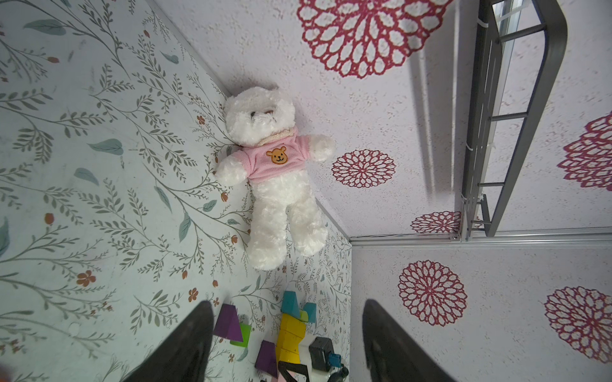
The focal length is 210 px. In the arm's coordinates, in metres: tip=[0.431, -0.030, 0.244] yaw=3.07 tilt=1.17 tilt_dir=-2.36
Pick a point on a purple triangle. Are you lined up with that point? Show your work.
Purple triangle: pixel (228, 335)
Spot straight below the gripper: (96, 281)
Offset right in the picture ~ -0.030 m (measured in the arm's xy plane; from this camera angle, the point appears right of the landing spot)
Offset up in the picture ~ -0.003 m
Picture right, in the arm's axes = (cos(yaw), sin(yaw)) = (cos(3.07), sin(3.07)) = (-0.997, 0.072)
Picture up, in the arm's axes = (-sin(yaw), cos(yaw)) = (-0.072, -0.997)
Move = offset right * picture right + offset up * picture up = -0.030 * (-0.997, 0.072) + (-0.003) * (-0.072, -0.997) = (0.030, 0.001) m
Goal = tip + move = (0.431, -0.030) + (0.030, 0.001) = (0.461, -0.029) m
Distance to move = sqrt(0.030**2 + 0.001**2) = 0.030 m
Lined up (within 0.02 m)? 0.030 >= 0.02, so no
